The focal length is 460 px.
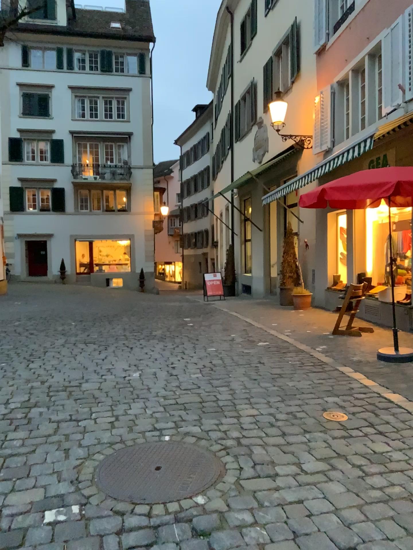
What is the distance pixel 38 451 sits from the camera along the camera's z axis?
2910 millimetres

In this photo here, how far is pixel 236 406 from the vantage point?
3725 millimetres

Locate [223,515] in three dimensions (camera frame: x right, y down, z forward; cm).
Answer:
(9, 120, 222)

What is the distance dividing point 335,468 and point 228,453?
648 mm

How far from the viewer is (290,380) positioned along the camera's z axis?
175 inches

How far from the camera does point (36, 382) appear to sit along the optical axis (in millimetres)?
4352

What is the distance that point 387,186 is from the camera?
4484 mm

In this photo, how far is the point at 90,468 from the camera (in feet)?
8.84

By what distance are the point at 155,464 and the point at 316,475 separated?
941mm

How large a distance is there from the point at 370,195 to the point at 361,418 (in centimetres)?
230

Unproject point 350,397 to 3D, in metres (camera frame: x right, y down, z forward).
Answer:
(1.25, 1.11, 3.94)

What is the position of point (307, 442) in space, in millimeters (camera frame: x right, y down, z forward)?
(678, 1155, 3041)

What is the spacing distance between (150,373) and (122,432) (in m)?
1.48

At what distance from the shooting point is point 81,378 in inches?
177

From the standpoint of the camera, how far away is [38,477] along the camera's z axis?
102 inches

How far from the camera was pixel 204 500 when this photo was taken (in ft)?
7.68
